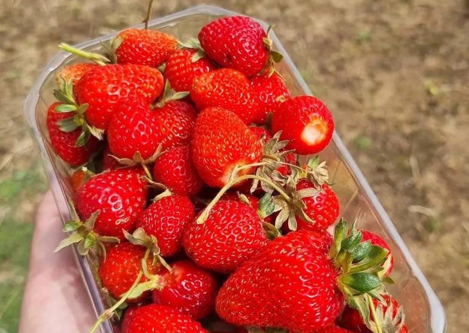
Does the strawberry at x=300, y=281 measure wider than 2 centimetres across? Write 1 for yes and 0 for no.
1
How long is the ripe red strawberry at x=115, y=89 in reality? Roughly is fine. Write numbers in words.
four centimetres
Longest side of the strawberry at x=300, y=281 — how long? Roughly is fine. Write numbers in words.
six centimetres
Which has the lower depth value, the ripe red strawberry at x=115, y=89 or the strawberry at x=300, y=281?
the strawberry
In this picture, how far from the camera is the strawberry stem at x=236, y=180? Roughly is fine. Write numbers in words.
thirty-two centimetres
